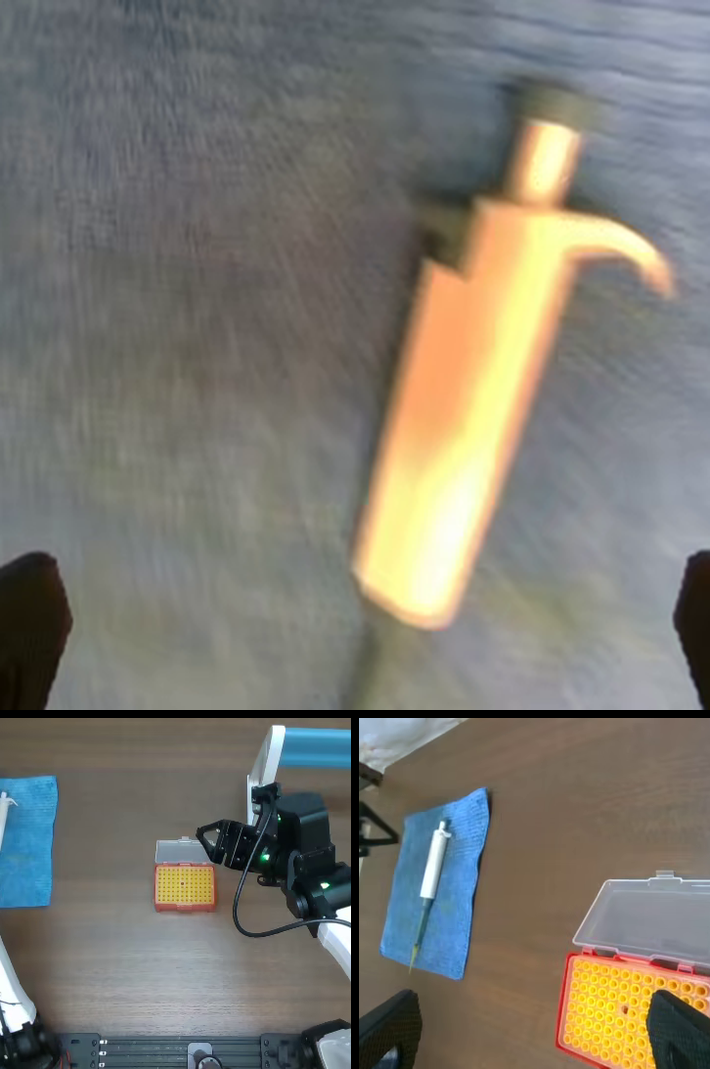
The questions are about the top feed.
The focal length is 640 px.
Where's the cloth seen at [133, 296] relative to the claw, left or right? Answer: Hmm, left.
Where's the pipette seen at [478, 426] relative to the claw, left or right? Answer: Hmm, right.
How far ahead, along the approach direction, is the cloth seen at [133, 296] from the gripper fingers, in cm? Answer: 9 cm.
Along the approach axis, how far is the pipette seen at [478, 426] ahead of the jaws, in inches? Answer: Roughly 3 in.
